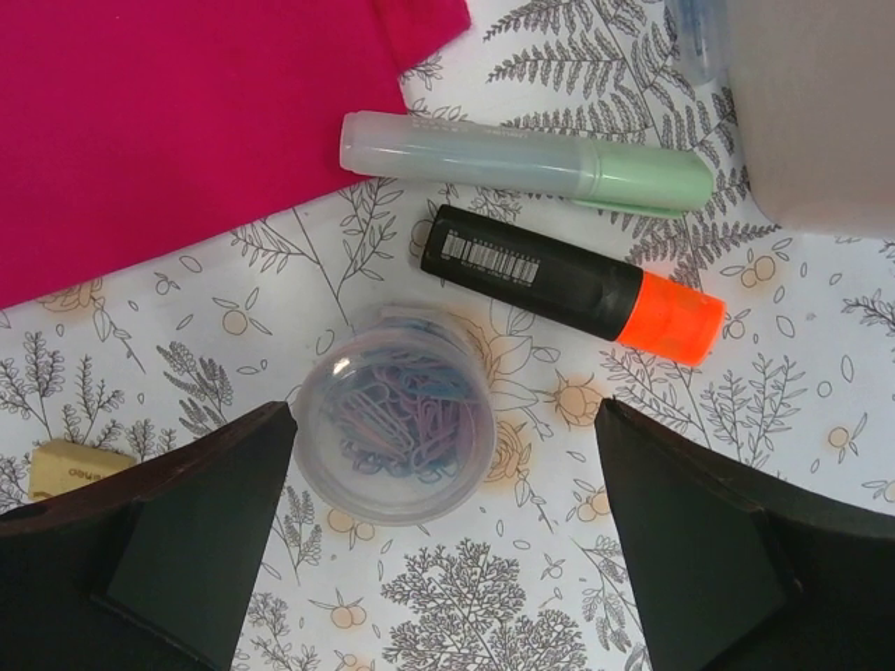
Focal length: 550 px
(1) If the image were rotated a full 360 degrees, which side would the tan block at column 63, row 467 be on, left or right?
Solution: left
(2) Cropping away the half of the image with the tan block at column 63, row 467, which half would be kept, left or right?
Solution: right
